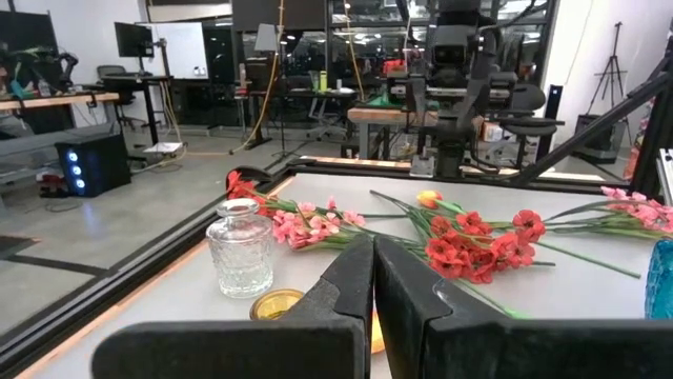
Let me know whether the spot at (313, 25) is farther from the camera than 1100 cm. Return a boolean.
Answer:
False
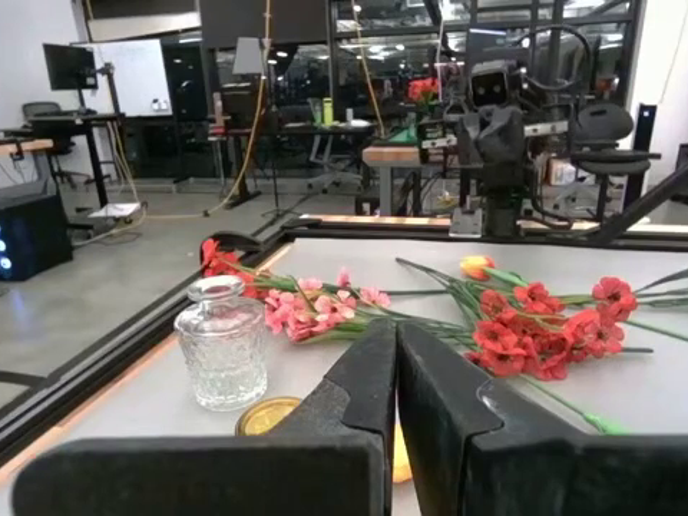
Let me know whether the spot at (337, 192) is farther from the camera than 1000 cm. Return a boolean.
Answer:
False
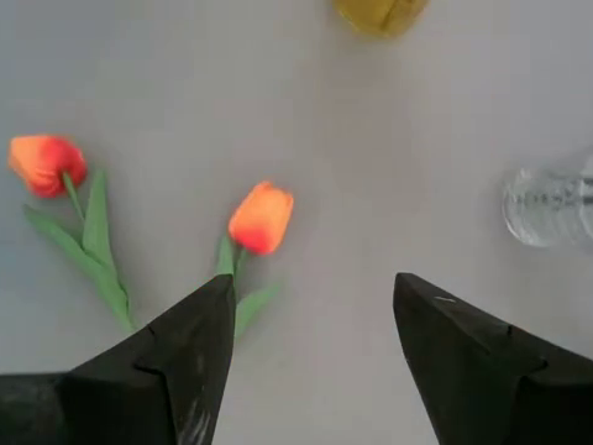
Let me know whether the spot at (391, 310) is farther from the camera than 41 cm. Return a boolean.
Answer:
False
